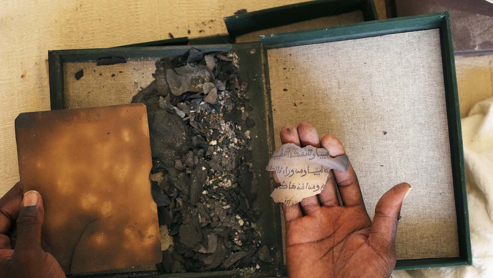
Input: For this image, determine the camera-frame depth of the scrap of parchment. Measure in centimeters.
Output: 47.4
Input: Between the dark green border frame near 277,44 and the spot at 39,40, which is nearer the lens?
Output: dark green border frame near 277,44
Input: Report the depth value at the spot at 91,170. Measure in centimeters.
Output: 47.6
